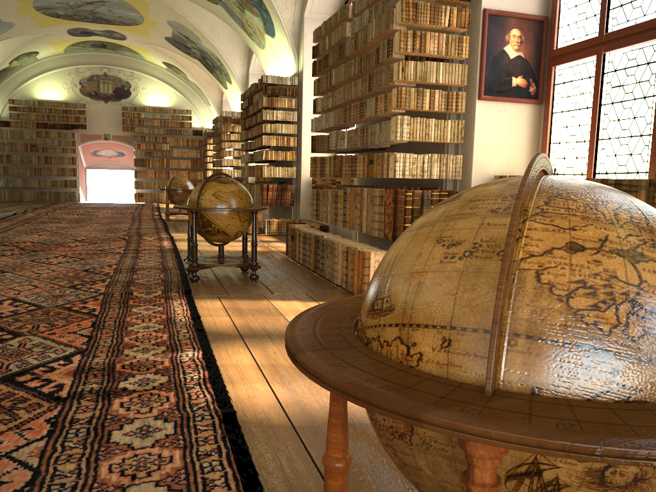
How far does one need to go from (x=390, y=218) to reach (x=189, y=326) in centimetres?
262

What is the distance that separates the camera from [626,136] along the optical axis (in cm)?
560

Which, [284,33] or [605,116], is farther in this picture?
[284,33]

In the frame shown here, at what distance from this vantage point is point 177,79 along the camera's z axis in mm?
29654

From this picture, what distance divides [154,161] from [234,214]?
23.4 meters

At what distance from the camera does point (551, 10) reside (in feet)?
21.5

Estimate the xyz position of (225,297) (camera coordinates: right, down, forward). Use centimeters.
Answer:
(-118, 46, 654)

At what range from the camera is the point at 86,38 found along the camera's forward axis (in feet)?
84.4

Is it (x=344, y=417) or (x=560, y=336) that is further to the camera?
(x=344, y=417)

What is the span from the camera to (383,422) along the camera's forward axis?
51.4 inches

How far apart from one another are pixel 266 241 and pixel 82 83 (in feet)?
68.4

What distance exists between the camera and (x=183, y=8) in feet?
61.7

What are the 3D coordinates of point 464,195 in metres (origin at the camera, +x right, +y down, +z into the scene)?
(0.33, -0.15, 1.38)

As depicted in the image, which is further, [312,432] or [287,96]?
[287,96]

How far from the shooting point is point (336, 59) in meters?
8.28

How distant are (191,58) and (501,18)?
2017cm

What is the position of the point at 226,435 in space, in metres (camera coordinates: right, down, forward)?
(-0.53, 0.93, 2.97)

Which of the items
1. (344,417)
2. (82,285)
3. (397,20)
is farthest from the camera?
(82,285)

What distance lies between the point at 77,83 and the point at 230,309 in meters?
26.7

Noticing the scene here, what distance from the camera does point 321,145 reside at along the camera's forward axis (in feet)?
30.1

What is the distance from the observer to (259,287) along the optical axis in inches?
283

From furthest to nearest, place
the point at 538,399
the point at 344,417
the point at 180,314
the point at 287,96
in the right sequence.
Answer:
the point at 287,96 → the point at 180,314 → the point at 344,417 → the point at 538,399

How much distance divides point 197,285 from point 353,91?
3.29 metres
